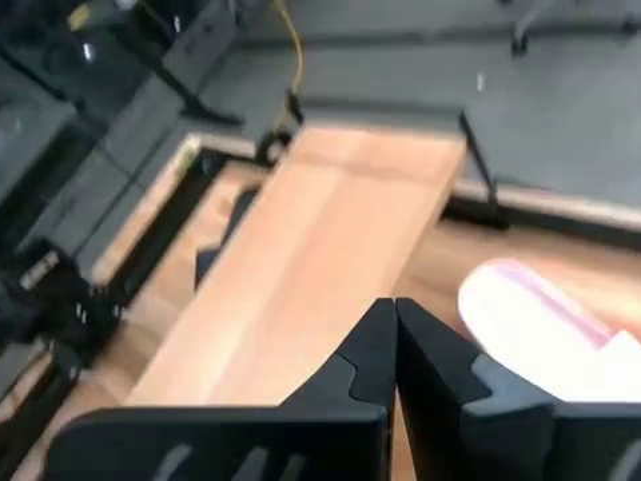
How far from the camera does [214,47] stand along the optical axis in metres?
3.53

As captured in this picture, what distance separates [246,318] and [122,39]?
8.604 ft

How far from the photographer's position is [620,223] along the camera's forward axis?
37.8 centimetres

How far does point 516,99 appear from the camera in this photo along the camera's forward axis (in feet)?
5.49

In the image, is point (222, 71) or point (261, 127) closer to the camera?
point (261, 127)

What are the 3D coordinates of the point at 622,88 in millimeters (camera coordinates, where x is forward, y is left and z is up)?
(1443, -1075, 539)

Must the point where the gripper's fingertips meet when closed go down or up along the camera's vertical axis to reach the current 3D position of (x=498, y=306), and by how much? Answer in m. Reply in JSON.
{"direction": "down", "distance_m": 0.043}

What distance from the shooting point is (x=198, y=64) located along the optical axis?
353.3cm

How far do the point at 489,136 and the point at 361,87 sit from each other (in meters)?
0.84

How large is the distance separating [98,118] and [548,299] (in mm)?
4000

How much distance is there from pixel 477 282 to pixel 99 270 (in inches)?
27.98

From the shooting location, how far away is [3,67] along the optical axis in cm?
323.9

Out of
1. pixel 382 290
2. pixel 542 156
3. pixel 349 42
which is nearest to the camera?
pixel 382 290

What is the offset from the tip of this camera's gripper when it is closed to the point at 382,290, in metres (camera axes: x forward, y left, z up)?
(0.209, -0.027, -0.018)

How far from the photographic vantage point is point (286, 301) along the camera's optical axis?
0.36m

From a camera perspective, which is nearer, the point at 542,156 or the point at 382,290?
the point at 382,290

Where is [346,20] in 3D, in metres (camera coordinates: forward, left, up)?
(2.660, -0.166, 1.354)

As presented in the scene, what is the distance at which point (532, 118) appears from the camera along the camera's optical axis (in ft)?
5.21

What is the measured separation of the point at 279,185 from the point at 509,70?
5.571 ft

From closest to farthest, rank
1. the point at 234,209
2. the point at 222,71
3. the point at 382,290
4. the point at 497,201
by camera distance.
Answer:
1. the point at 382,290
2. the point at 497,201
3. the point at 234,209
4. the point at 222,71

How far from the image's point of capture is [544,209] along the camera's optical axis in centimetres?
41.7

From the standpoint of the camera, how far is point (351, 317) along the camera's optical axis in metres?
0.32

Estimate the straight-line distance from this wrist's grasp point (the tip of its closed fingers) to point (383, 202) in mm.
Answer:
260

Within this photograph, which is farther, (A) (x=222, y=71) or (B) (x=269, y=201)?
(A) (x=222, y=71)

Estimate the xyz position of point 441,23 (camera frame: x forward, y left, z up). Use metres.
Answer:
(2.154, -0.618, 1.105)

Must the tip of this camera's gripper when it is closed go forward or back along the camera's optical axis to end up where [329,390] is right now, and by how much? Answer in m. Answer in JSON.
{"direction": "back", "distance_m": 0.046}

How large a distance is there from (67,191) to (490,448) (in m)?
3.79
